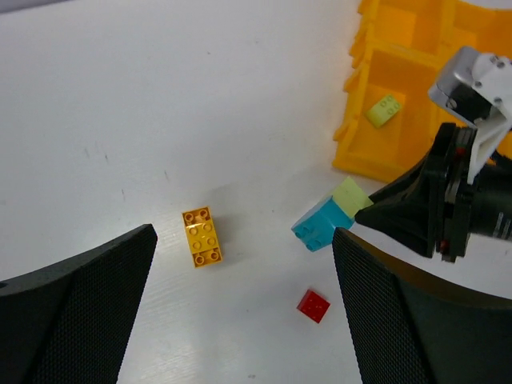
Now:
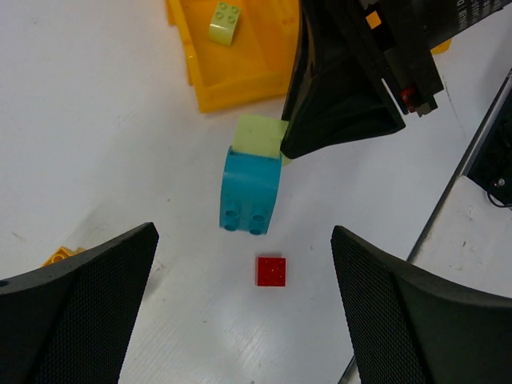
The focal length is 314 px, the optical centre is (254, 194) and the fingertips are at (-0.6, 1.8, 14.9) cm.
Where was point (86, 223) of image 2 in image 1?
[212, 192]
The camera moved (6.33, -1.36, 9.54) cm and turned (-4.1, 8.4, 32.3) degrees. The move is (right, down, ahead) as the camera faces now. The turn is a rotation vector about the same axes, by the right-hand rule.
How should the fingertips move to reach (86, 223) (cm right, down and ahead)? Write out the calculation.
Same point in image 1: (212, 192)
Lens distortion: small
Corrected for the turn = (212, 192) rotated by (4.1, -8.4, -32.3) degrees = (166, 207)
Parallax in x = 166 − 86 = 80 px
Pixels from centre = 166 − 254 = -88 px
Depth = (focal length × move right − pixels from centre × move ahead) / parallax = (314 × 6.33 − (-88) × 9.54) / 80 = (1987.62 − (-839.52)) / 80 = 2827.14 / 80 = 35.3 cm
Right of the camera ≈ -19.1 cm
Down from the camera ≈ 3.4 cm
Offset = (right, down, depth) − fingertips = (-19.1, 3.4, 35.3) − (-0.6, 1.8, 14.9) = (-18.5, 1.6, 20.4) cm
Between the fingers? no
